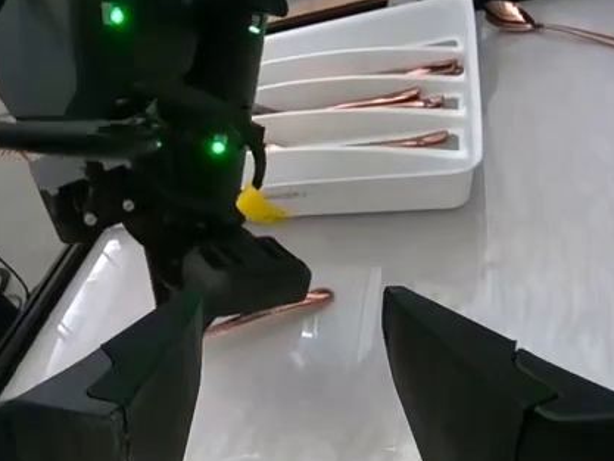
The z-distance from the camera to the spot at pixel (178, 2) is 193 millimeters.
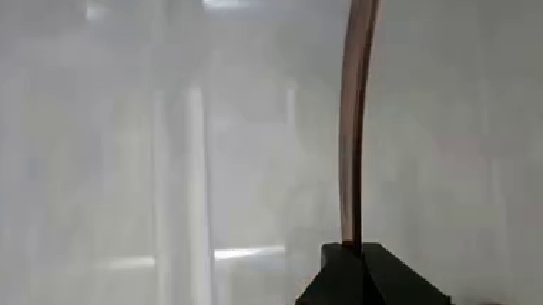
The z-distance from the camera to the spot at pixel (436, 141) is 272 millimeters.
